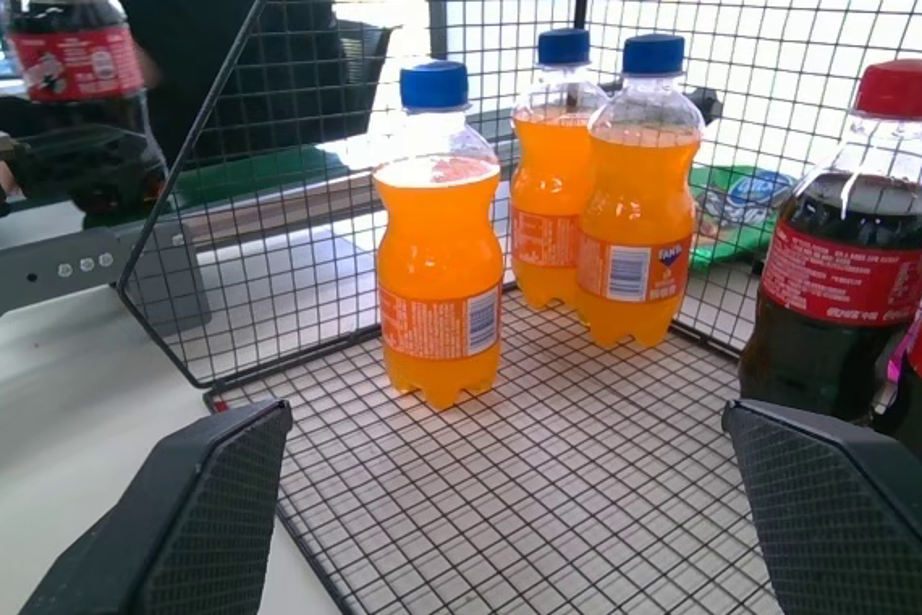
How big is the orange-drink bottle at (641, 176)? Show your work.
Real size ≈ 15.2 cm
Edges: (627, 334), (654, 34)
Apparent size = √((654 - 627)² + (334 - 34)²) = 301 px
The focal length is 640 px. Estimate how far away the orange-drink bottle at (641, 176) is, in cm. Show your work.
Depth = focal length × real size / apparent size = 640 × 15.2 / 301 = 32.3 cm
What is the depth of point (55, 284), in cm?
35.7
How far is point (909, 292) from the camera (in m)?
0.245
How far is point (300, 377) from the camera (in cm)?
37.2
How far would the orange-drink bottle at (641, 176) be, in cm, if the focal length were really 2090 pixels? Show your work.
Depth = focal length × real size / apparent size = 2090 × 15.2 / 301 = 105.5 cm
